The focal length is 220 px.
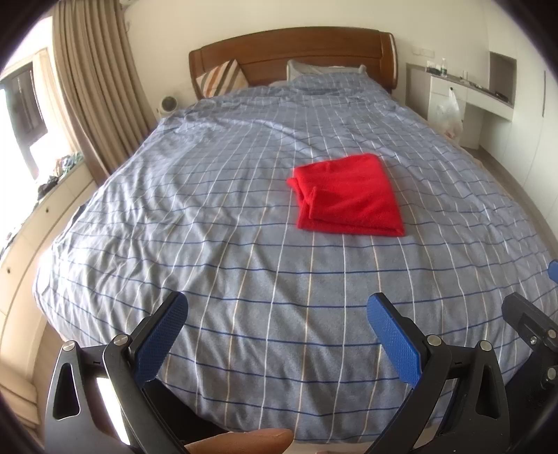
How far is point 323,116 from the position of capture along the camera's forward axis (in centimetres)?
82.4

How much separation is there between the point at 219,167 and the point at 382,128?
59.0 centimetres

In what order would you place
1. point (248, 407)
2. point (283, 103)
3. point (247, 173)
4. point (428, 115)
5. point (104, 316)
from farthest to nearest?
point (428, 115)
point (283, 103)
point (247, 173)
point (104, 316)
point (248, 407)

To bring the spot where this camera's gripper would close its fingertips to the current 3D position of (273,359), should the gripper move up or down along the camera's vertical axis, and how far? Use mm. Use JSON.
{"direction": "down", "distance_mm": 122}

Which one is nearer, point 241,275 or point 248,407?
point 248,407

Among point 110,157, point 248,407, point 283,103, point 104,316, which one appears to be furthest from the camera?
point 110,157

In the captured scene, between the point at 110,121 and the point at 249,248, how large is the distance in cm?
205.3

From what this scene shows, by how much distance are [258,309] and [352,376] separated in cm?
15.2

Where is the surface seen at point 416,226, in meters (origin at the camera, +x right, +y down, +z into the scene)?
(0.254, -0.010, 0.330)

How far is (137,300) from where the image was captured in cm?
29.6

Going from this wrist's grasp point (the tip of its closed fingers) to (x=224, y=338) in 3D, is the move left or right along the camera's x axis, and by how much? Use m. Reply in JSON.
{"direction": "left", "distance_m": 0.068}

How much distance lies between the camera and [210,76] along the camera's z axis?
138.2 cm

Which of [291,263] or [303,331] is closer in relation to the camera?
[303,331]

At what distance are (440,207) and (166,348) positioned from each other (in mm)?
501

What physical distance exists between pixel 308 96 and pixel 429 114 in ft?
3.385

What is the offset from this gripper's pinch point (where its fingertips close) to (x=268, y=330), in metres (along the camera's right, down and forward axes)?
(-0.009, 0.089, 0.123)

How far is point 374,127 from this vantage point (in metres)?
0.669

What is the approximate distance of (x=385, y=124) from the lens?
701 mm

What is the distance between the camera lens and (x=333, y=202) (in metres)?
0.347

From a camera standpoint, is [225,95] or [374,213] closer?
[374,213]

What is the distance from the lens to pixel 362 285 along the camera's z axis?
271mm

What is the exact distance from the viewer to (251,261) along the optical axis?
0.332 m

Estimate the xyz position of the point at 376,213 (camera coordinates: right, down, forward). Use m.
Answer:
(0.163, -0.031, 0.322)

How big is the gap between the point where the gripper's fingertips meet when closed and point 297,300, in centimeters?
15.9

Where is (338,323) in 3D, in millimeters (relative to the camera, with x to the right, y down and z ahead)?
(78, 114, 244)

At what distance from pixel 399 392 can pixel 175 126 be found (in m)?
1.342

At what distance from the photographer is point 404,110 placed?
2.639 ft
